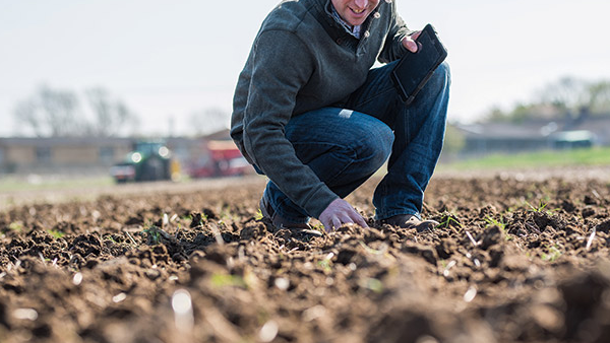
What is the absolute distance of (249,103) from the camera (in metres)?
3.26

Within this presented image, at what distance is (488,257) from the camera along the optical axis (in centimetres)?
208

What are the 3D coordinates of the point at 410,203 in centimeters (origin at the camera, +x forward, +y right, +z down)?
(353, 55, 17)

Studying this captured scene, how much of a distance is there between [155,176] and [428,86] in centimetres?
2205

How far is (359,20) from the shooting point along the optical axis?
11.0 ft

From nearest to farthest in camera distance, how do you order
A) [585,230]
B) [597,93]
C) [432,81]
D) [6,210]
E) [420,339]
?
[420,339] → [585,230] → [432,81] → [6,210] → [597,93]

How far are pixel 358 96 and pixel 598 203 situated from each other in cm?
178

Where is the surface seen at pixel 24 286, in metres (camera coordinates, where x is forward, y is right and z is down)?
(2.02, -0.84, 0.35)

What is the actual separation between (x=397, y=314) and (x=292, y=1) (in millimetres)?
2445

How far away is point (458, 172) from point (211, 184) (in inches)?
258

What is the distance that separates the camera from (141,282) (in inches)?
76.9

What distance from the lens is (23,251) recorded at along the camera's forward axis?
303 cm

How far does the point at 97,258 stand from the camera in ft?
8.27

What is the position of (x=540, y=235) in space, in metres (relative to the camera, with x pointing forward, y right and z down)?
(2.62, 0.90, 0.25)

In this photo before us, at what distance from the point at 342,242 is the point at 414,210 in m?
1.23

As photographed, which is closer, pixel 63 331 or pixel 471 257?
pixel 63 331

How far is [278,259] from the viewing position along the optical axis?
6.99ft

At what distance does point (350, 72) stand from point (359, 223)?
1009 mm

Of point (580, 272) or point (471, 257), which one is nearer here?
point (580, 272)

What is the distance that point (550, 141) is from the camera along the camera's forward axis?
6545 centimetres

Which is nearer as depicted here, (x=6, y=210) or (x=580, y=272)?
(x=580, y=272)

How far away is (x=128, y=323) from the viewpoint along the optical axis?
1.47 meters

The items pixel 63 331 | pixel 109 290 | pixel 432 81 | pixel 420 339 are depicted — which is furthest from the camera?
pixel 432 81
